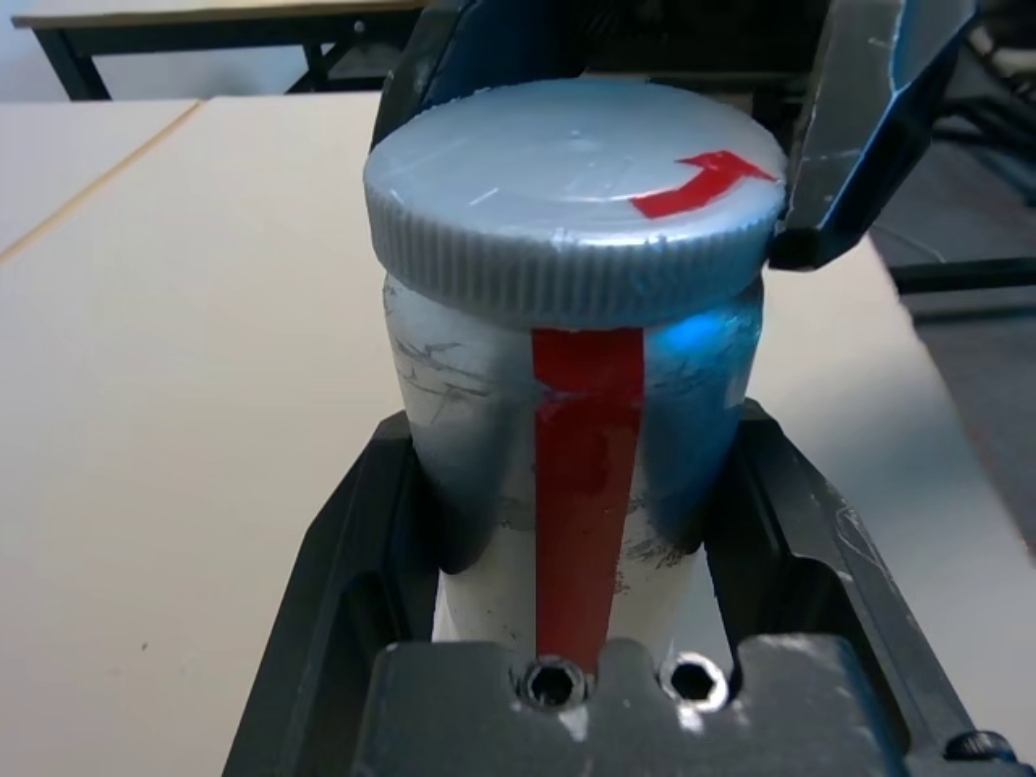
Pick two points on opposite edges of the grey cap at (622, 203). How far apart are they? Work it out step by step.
Actual span: about 4.8 cm
Edge pixels: (368, 203), (782, 203)
Span in the image = 782 - 368 = 414 px
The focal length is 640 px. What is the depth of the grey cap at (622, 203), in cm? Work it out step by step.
Depth = focal length * actual span / span in the image = 640 * 4.8 / 414 = 7.4 cm
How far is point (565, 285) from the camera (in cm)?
6.5
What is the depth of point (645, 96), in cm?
9.6
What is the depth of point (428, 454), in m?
0.09
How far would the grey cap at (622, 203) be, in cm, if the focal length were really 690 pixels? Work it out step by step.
Depth = focal length * actual span / span in the image = 690 * 4.8 / 414 = 8.0 cm
